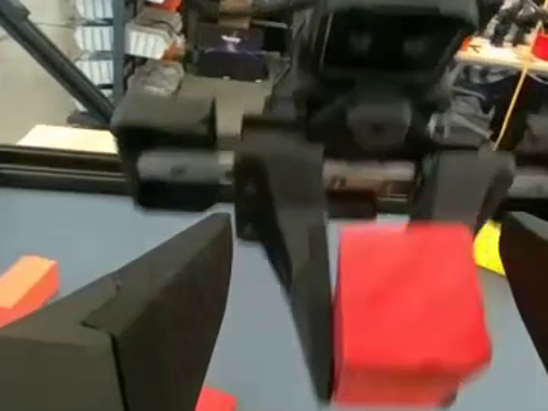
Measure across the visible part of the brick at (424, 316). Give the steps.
Physical size: about 3.0 cm
Endpoints: (335, 316), (484, 316)
Size in pixels = 484 - 335 = 149 px
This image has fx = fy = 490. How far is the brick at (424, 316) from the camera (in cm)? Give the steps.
Depth = focal length * physical size / size in pixels = 490 * 3.0 / 149 = 9.9 cm
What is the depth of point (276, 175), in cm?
15.5
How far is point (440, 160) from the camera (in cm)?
17.0
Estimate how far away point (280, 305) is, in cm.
44.1
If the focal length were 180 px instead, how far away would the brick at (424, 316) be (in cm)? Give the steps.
Depth = focal length * physical size / size in pixels = 180 * 3.0 / 149 = 3.6 cm
